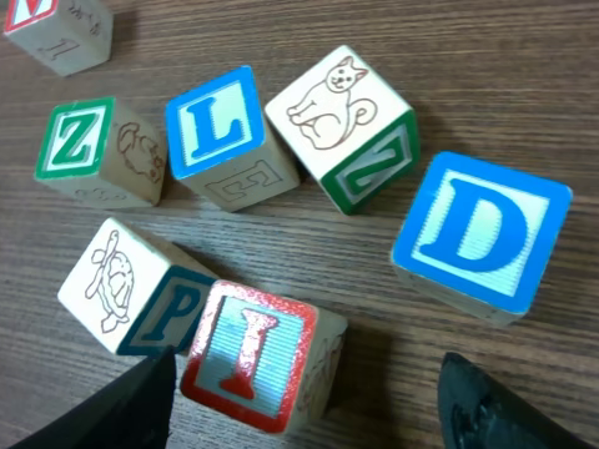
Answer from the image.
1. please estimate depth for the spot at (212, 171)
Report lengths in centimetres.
From where the picture was taken, the spot at (212, 171) is about 12 cm away.
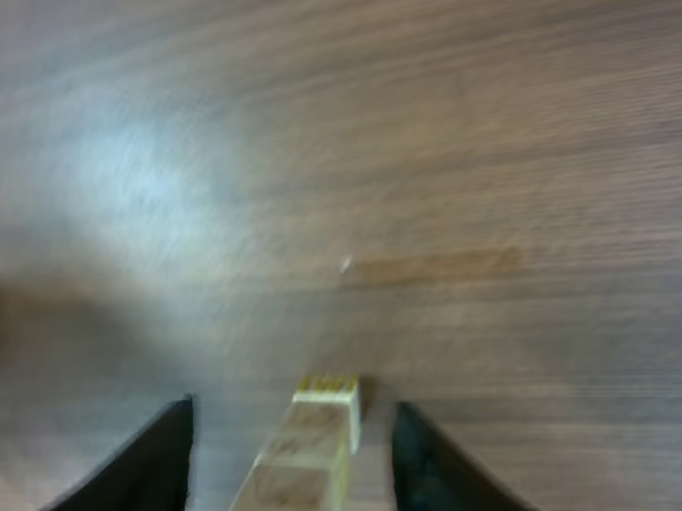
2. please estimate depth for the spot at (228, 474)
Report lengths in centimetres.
From where the picture was taken, the spot at (228, 474) is about 27 cm away.
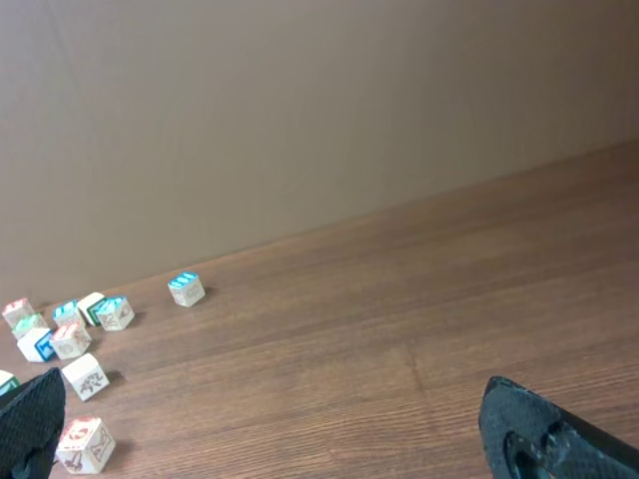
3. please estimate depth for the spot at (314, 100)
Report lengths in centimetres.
From where the picture was taken, the spot at (314, 100) is about 57 cm away.
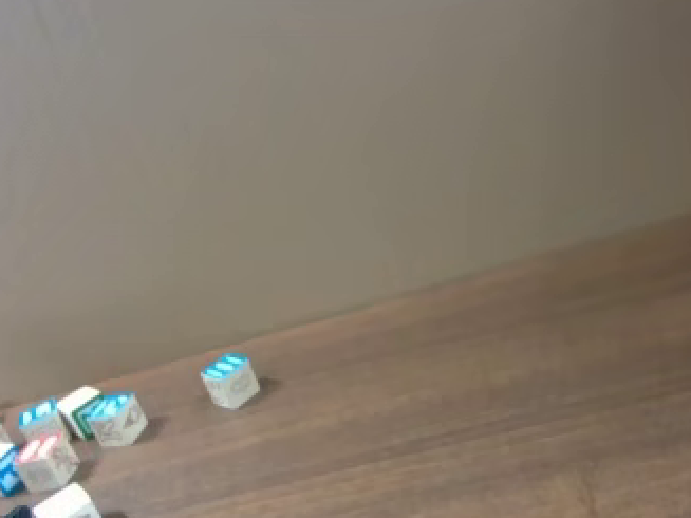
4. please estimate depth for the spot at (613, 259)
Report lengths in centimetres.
From where the picture was taken, the spot at (613, 259) is about 59 cm away.
